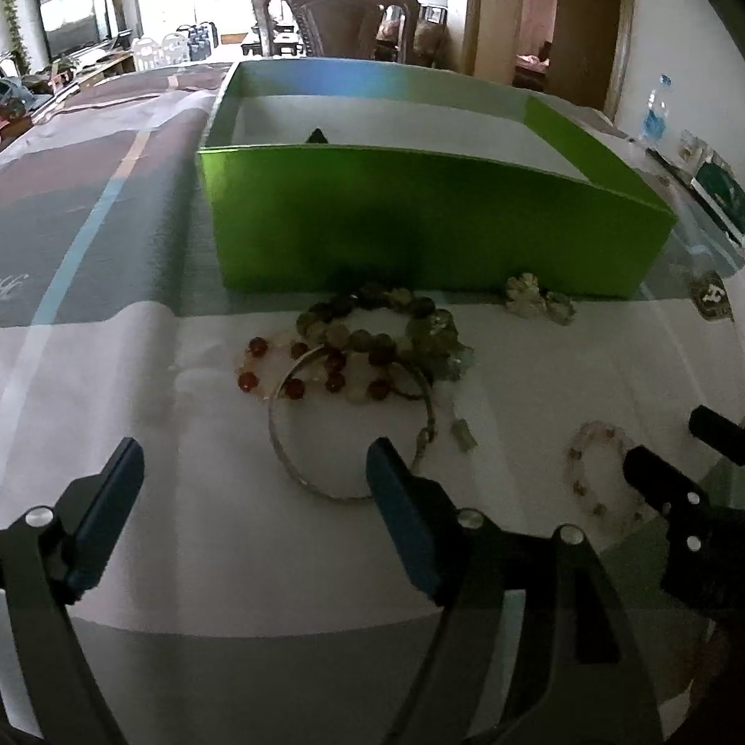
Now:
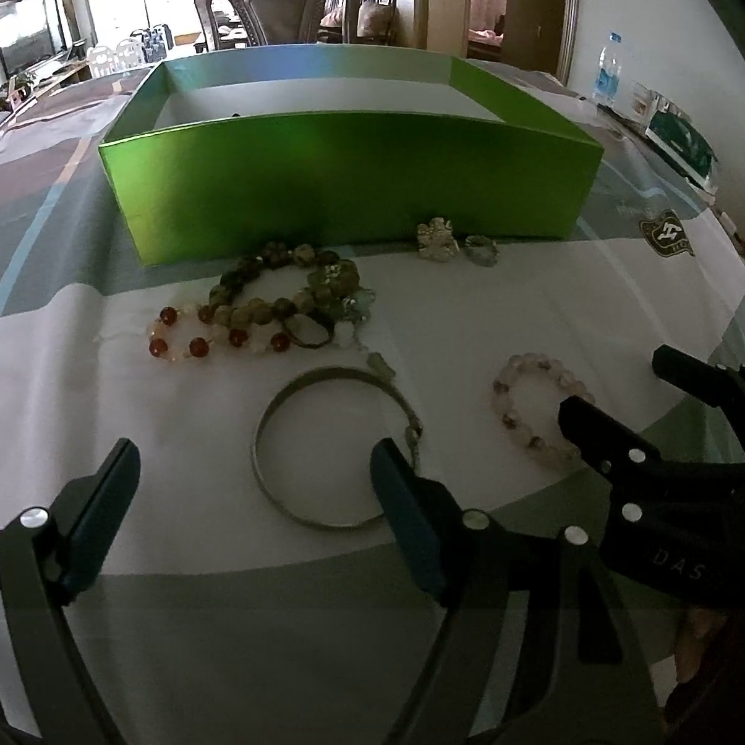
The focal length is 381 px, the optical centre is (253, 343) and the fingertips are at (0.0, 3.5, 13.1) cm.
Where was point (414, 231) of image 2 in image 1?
[503, 284]
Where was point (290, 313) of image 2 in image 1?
[389, 360]
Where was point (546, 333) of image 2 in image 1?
[612, 399]
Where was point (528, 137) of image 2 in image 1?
[614, 201]
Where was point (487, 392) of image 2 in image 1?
[563, 458]
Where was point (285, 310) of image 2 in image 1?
[383, 353]
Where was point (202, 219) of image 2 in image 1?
[290, 245]
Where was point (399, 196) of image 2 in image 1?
[484, 243]
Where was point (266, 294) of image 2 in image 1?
[360, 333]
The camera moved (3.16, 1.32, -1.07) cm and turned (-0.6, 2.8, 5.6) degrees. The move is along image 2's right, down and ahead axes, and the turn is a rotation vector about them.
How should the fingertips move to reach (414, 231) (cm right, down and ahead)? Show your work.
In image 1: (503, 284)
Lens distortion: too large to triangulate
Depth ≈ 17.7 cm
Right of the camera ≈ 8.3 cm
Down from the camera ≈ -5.7 cm
From the fingertips = (right, down, depth) − fingertips = (8.3, -5.7, 17.7) − (0.0, 3.5, 13.1) = (8.3, -9.2, 4.6) cm
Between the fingers? no
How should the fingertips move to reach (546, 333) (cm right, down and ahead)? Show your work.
In image 1: (612, 399)
Lens distortion: too large to triangulate
Depth ≈ 14.1 cm
Right of the camera ≈ 13.9 cm
Down from the camera ≈ -0.5 cm
From the fingertips = (right, down, depth) − fingertips = (13.9, -0.5, 14.1) − (0.0, 3.5, 13.1) = (13.9, -4.0, 1.0) cm
Between the fingers? no
